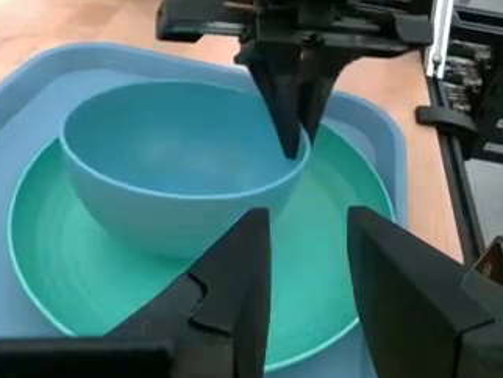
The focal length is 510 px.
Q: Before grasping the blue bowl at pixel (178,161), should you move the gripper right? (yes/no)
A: No.
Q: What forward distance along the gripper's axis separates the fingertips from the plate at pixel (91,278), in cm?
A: 17.0 centimeters.
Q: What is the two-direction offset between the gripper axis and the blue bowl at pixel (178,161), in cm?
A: Left: 6.9 centimeters; down: 9.2 centimeters.
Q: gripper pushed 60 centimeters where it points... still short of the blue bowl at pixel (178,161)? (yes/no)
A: No.
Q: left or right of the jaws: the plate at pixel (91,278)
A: Left.
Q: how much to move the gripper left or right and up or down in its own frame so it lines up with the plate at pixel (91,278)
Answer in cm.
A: Left: 11.5 centimeters; down: 13.8 centimeters.
